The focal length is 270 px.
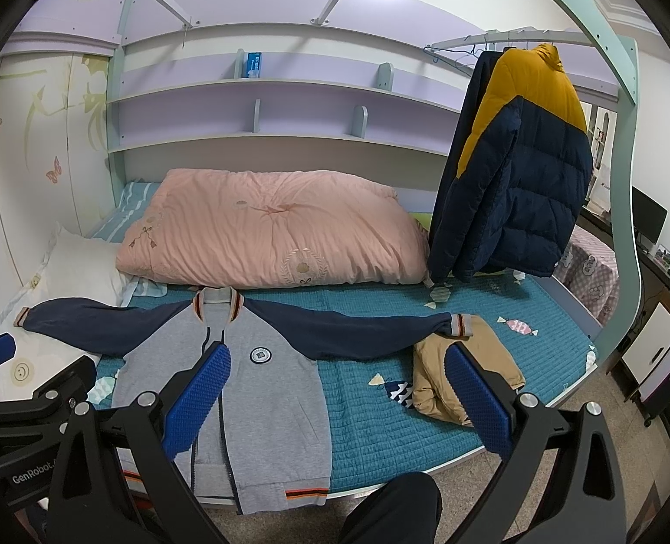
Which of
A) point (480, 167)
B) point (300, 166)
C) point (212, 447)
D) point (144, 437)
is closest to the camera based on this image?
point (144, 437)

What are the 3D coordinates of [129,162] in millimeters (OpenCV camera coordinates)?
(-1026, -544, 970)

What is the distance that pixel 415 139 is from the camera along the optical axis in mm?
1231

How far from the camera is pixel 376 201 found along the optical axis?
0.884 meters

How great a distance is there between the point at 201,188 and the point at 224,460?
31.45 inches

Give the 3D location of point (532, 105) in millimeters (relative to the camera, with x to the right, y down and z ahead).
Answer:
(543, -457, 478)

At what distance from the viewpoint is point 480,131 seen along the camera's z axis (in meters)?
0.515

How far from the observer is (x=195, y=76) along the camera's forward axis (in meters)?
0.832

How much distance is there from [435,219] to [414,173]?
617 mm

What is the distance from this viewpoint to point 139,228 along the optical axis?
66.1 centimetres

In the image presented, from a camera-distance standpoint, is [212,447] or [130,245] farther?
[130,245]

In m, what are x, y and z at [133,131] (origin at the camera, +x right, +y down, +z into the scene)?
(-0.968, -0.670, 0.879)

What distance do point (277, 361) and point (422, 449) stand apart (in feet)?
1.255

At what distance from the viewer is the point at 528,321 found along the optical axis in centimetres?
78.5

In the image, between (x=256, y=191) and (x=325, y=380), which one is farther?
(x=256, y=191)

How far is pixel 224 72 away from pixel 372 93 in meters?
0.687

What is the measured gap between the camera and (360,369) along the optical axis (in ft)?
1.987

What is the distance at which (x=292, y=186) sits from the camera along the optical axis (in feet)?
2.937

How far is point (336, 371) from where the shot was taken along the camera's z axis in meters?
0.596

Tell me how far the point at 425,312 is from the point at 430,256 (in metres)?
0.174

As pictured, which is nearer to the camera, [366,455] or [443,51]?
[366,455]

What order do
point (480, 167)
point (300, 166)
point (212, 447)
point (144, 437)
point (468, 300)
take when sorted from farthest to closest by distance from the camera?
point (300, 166)
point (468, 300)
point (480, 167)
point (212, 447)
point (144, 437)

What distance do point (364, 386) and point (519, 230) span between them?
682 millimetres
